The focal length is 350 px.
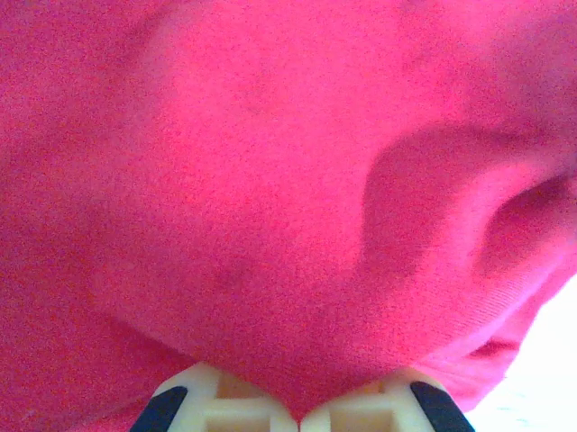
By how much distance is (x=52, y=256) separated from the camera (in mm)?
129

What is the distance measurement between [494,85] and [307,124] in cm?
9.3

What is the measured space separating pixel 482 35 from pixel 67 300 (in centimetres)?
21.5

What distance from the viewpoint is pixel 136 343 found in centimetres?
12.5

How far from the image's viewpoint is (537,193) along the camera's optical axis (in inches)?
5.66

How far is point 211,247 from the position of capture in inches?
4.48

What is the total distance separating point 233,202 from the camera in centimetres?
12.1

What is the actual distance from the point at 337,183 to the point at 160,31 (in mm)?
97

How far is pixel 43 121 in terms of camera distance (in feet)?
0.453

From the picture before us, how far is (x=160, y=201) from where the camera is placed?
0.122 metres

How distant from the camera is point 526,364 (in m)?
0.204

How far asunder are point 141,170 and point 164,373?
73 millimetres

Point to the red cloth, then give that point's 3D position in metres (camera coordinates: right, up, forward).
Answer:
(270, 198), at (-0.007, 0.006, 0.123)

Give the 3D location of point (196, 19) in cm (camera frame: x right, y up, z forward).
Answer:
(-4.0, 8.3, 14.6)

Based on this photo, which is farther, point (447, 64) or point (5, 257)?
point (447, 64)

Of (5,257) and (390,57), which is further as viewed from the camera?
(390,57)

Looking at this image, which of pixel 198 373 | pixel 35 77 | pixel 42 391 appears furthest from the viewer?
pixel 35 77

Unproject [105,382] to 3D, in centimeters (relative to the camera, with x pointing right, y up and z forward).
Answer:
(-6.6, -5.9, 12.3)
